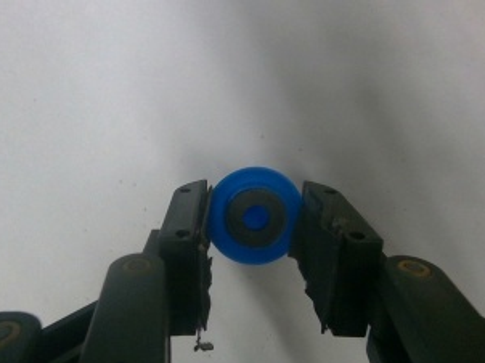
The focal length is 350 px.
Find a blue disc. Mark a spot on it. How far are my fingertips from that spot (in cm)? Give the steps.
Where the fingertips would meet: pixel (246, 212), depth ≈ 11.2 cm
Blue disc: pixel (254, 209), depth ≈ 8.6 cm
Ahead = object depth - fingertip depth = 8.6 - 11.2 = -2.6 cm
Right of the fingertips ≈ 0.0 cm
Down from the fingertips ≈ -0.2 cm
Distance = √(ahead² + right² + down²) = √((-2.6)² + 0.0² + (-0.2)²) = 2.6 cm
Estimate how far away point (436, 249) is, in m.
0.133
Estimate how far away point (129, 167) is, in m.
0.129
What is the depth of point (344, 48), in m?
0.125
